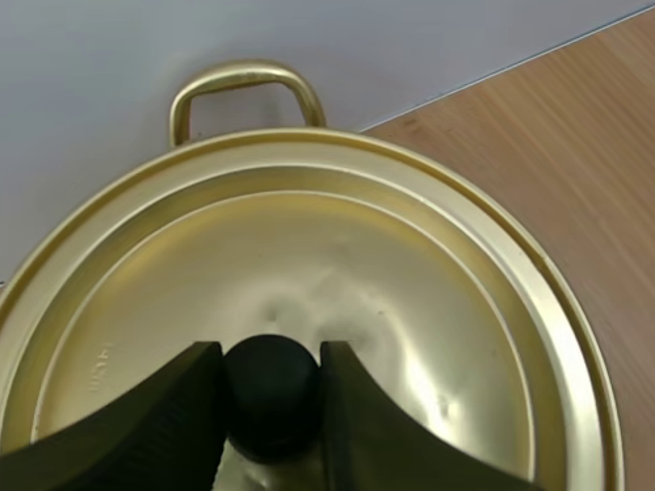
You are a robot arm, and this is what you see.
Operator: I want to know how far the surface at (364, 219) is from the camera.
Robot: ~6 inches
Operator: Which is nearer to the camera, would you say: the black knob seen at (274, 395) or the surface at (124, 32)?
Robot: the black knob seen at (274, 395)
Operator: At what distance from the camera does the surface at (632, 402) appear?
Robot: ~9 inches
Operator: The surface at (477, 238) — depth?
Robot: ~6 inches
Operator: ok so the surface at (295, 15) and the surface at (116, 225), which one is further away from the camera in this shot
Robot: the surface at (295, 15)
Operator: how far is it the surface at (295, 15) to the surface at (364, 219)
Robot: ~3 inches
Operator: Next, the distance between the surface at (477, 238) and the black knob seen at (274, 395).
Robot: ~3 inches
